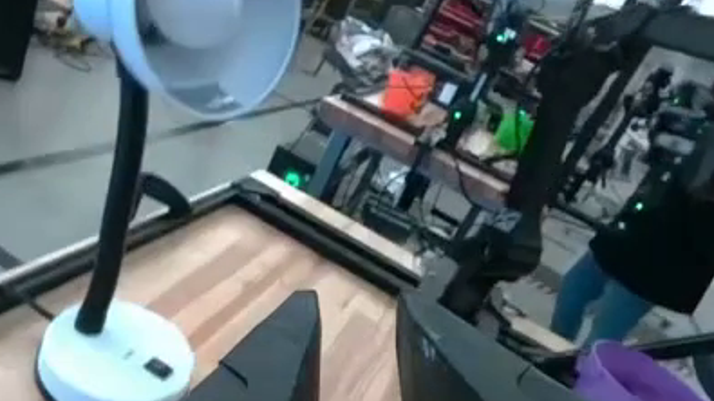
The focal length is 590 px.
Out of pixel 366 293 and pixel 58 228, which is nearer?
pixel 366 293

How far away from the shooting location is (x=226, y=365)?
7.3cm

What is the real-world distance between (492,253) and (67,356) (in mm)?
535

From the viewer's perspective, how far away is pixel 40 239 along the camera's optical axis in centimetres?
202.5

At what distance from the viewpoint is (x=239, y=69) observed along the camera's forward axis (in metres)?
0.398

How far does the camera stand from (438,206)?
3.310 meters

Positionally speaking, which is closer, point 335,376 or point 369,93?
point 335,376

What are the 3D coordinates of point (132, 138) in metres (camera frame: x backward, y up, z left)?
(-0.419, 0.046, 0.165)

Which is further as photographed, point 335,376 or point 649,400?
point 649,400

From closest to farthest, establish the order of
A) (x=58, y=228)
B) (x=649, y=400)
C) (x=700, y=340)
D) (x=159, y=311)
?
(x=159, y=311) < (x=649, y=400) < (x=700, y=340) < (x=58, y=228)

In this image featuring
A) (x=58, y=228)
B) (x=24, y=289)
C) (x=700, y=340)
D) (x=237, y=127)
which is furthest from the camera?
(x=237, y=127)

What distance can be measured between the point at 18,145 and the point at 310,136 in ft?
4.439

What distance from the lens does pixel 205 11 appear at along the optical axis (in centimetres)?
35.3

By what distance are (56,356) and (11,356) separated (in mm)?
48

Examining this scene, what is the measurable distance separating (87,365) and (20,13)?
3343mm

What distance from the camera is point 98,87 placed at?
3.690 meters

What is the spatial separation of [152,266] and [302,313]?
596mm

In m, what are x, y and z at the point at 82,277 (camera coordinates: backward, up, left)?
(-0.571, -0.078, 0.279)

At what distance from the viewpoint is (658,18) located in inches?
26.98

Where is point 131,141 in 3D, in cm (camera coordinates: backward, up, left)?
(-41.9, 4.3, 16.6)

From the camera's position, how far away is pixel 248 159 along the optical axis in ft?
12.745

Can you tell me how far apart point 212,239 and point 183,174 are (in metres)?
2.618

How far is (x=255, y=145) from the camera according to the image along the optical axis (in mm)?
4205
